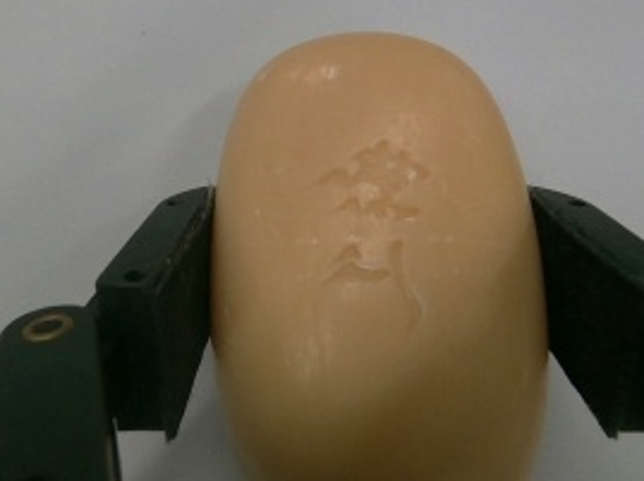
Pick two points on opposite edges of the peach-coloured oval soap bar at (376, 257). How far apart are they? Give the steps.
True size ~ 5.0 cm
Edge pixels: (216, 257), (537, 257)
Size in the image = 537 - 216 = 321 px
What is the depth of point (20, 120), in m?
0.136
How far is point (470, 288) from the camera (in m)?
0.073
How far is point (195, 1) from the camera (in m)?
0.152
